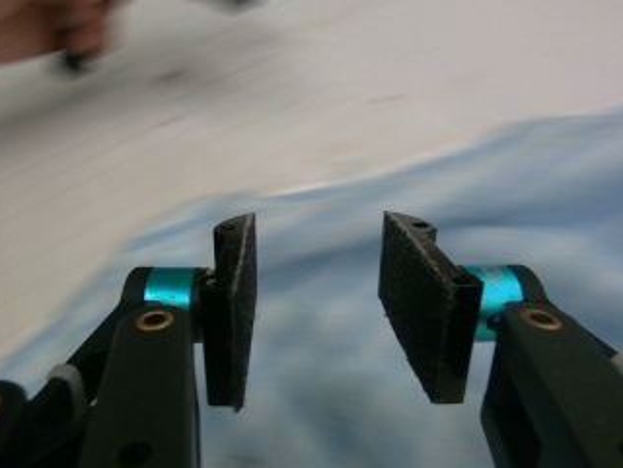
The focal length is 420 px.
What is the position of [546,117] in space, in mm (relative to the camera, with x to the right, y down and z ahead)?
(124, -61, 234)

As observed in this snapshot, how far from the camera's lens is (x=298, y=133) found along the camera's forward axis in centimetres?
24.6

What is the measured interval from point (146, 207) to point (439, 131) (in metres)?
0.16

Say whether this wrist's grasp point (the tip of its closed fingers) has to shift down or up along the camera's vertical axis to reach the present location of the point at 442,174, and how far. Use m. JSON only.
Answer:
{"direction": "up", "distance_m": 0.036}

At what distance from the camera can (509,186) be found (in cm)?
20.5

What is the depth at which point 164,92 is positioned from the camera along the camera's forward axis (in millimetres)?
292

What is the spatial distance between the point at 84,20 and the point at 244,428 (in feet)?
0.83

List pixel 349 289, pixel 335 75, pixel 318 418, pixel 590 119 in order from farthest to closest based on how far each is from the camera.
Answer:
pixel 335 75 > pixel 590 119 > pixel 349 289 > pixel 318 418

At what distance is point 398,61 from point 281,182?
0.13 m

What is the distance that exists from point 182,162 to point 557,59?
0.23m

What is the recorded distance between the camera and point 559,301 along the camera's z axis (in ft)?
0.54

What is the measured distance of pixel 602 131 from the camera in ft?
0.73

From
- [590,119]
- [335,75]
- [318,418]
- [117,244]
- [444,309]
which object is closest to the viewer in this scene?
[444,309]

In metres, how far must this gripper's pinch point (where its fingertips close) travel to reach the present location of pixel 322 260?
0.07

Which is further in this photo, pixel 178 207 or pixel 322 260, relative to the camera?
pixel 178 207

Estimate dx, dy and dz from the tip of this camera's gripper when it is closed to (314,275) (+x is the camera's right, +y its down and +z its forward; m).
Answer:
(0.002, 0.011, 0.069)

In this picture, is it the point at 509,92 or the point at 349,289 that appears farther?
the point at 509,92

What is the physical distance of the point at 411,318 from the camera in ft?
0.29

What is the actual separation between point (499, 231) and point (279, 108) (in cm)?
14.8

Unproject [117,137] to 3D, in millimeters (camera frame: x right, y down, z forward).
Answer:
(-124, -62, 262)

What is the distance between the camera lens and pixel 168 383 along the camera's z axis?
0.05m

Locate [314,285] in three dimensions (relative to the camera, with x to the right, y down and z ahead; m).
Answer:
(0.001, 0.022, 0.179)

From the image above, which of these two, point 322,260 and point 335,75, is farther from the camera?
point 335,75

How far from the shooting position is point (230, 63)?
30.7cm

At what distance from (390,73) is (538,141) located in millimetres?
101

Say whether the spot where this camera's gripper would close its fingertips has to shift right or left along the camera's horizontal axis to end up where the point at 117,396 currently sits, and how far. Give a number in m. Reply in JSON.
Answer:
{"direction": "left", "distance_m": 0.023}

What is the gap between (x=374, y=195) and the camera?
0.685 ft
